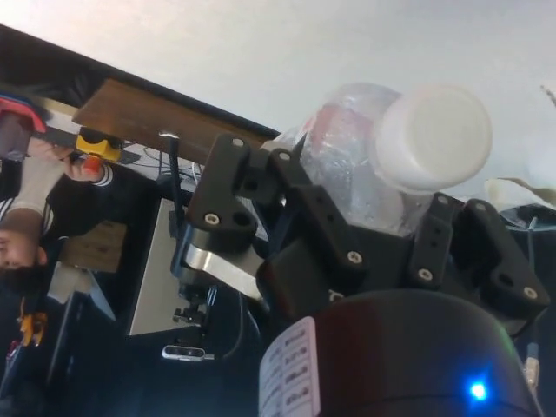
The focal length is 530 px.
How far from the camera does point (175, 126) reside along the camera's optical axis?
99.4cm

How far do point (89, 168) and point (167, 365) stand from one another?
1.510 metres

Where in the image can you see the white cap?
(432, 138)

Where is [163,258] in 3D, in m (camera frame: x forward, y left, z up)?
(1.431, 0.314, -0.110)

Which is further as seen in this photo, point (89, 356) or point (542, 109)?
point (89, 356)

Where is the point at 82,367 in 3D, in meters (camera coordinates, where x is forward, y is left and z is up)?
(3.735, 1.379, -1.046)

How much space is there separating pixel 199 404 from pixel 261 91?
6.208 feet

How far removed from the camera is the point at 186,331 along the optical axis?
1.130 m

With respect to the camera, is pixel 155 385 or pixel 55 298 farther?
pixel 55 298

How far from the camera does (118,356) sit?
317.2 cm

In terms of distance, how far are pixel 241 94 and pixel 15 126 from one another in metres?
0.819

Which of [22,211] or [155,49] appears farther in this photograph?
[22,211]

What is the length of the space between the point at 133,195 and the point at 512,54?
5.258 feet

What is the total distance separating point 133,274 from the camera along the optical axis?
3.351 metres

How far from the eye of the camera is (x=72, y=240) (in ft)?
10.792

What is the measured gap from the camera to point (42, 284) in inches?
71.89

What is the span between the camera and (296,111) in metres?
0.650

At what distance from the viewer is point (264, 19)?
0.442 m
